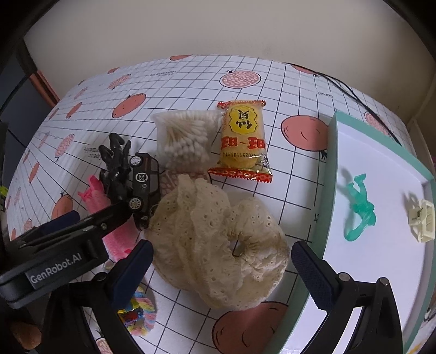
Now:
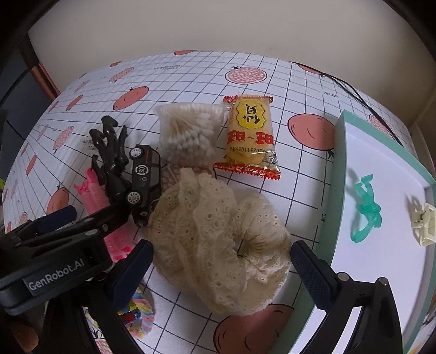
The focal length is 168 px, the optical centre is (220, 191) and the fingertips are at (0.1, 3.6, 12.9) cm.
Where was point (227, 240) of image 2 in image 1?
[222, 240]
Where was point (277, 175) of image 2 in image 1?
[269, 178]
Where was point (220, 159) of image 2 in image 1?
[214, 164]
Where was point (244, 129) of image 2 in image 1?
[237, 135]
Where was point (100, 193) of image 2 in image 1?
[103, 199]
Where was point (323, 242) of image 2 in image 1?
[315, 241]
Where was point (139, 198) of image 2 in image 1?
[140, 204]
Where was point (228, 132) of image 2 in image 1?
[222, 138]
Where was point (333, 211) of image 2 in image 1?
[324, 211]
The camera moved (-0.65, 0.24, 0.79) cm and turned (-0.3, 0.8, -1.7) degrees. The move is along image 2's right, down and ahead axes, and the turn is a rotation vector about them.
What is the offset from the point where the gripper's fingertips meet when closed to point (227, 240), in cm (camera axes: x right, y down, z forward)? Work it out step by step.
Match in image 1: (222, 240)
Lens distortion: small
With the camera's turn undone = (222, 240) rotated by (0.3, -0.8, 1.7) degrees = (218, 239)
Shift in x = 218 - 227 = -9 px, too small to triangulate
Estimated depth ≈ 9.3 cm
Right of the camera = (x - centre x) * depth / focal length = (227 - 220) * 9.3 / 168 = 0.4 cm
Down from the camera = (y - centre y) * depth / focal length = (240 - 191) * 9.3 / 168 = 2.7 cm
Offset = (right, down, depth) - fingertips = (0.4, 2.7, 9.3) - (0.1, 3.6, 12.9) = (0.3, -0.9, -3.6) cm
Between the fingers? maybe
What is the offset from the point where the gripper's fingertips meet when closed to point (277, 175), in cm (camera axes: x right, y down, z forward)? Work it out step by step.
Match in image 1: (269, 178)
Lens distortion: too large to triangulate
Estimated depth ≈ 13.4 cm
Right of the camera ≈ 4.7 cm
Down from the camera ≈ -1.4 cm
Offset = (right, down, depth) - fingertips = (4.7, -1.4, 13.4) - (0.1, 3.6, 12.9) = (4.6, -5.0, 0.5) cm
Between the fingers? no
